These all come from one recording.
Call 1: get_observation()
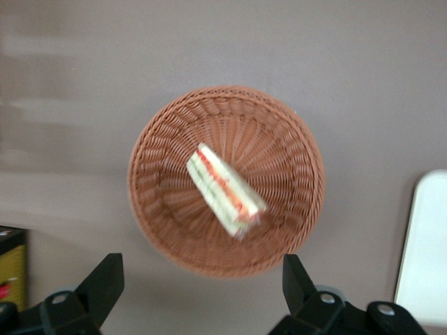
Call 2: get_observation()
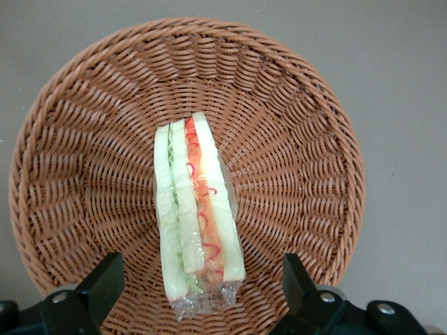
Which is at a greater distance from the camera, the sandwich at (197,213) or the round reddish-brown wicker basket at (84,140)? The round reddish-brown wicker basket.
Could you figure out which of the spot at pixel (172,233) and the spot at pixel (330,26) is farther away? The spot at pixel (330,26).
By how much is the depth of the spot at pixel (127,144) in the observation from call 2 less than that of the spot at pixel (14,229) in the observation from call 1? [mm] 215 mm.
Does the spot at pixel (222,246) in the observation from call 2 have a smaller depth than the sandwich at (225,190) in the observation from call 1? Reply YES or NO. YES.
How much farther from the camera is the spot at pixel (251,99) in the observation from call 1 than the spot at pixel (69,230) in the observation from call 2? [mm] 127 mm.
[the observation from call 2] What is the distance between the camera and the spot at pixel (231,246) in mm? 166 mm.
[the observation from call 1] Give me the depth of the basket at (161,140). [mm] 420 mm.
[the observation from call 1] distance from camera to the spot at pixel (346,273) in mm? 474 mm.
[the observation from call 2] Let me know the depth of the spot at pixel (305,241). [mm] 265 mm.
